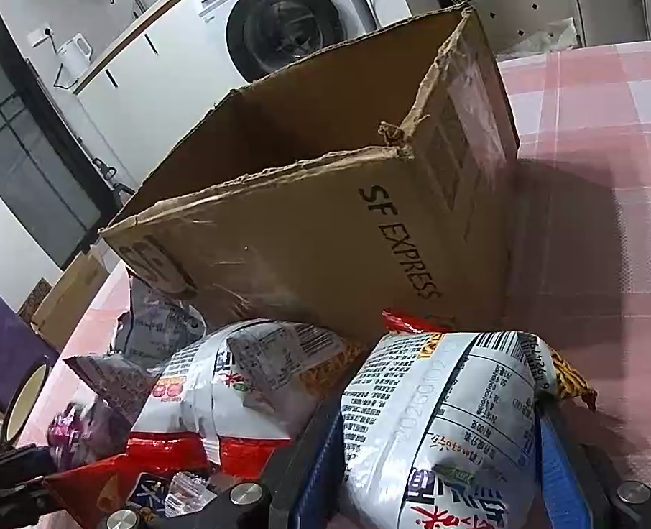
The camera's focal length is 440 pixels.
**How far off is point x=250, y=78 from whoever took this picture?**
around 1.657 m

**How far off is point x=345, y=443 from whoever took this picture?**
around 0.103 m

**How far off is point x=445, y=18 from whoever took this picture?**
around 0.206 m

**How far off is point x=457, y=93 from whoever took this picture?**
around 0.151 m

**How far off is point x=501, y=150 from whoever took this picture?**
around 0.206 m

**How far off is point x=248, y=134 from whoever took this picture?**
around 0.326 m

